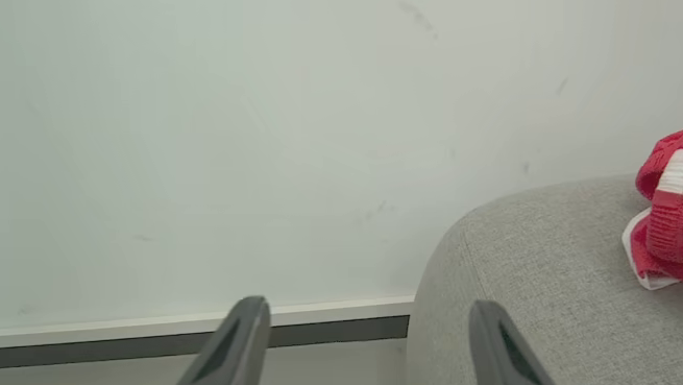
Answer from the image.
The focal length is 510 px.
[INFO] estimated 3D distance, the spot at (258, 123) to the spot at (447, 0): 24 centimetres
[INFO] closest to lens, the spot at (119, 125) or the spot at (511, 224): the spot at (511, 224)
[INFO] 3D dist the spot at (349, 363) to the spot at (511, 224): 42 centimetres
